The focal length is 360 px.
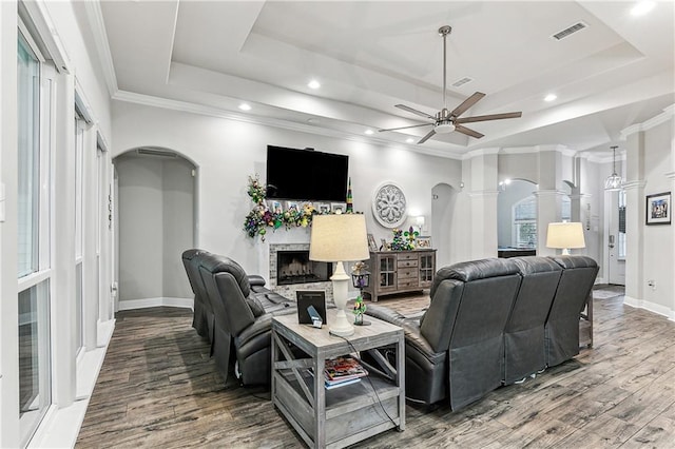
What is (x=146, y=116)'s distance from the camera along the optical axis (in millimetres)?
4758

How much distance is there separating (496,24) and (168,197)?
5.29 metres

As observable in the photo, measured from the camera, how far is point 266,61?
14.3 feet

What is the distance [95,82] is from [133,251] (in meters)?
3.10

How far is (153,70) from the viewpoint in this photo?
3934mm

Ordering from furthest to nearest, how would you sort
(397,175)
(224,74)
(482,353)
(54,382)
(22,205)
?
(397,175) → (224,74) → (482,353) → (54,382) → (22,205)

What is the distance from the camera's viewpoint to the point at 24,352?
184 centimetres

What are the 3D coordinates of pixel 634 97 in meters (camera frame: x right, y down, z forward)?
(4.05, -1.73, 4.88)

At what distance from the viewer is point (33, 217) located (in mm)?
1982

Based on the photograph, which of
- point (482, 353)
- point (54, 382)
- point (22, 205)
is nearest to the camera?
point (22, 205)

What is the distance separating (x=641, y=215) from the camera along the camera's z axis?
596 centimetres

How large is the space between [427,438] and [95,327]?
3.12m

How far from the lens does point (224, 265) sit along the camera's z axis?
2.70 metres

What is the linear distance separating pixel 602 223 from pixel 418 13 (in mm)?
7616

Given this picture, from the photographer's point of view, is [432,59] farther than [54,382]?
Yes

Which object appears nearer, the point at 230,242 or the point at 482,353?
the point at 482,353

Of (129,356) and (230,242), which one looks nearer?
(129,356)

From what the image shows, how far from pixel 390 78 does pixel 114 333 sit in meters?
5.05

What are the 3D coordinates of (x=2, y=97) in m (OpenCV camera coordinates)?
(-1.18, -0.45, 1.26)

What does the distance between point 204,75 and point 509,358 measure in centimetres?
466

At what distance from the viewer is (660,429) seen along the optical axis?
7.66 ft

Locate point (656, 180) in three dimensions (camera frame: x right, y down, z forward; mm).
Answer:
(5029, -690, 5645)

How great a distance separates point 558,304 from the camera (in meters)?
3.13
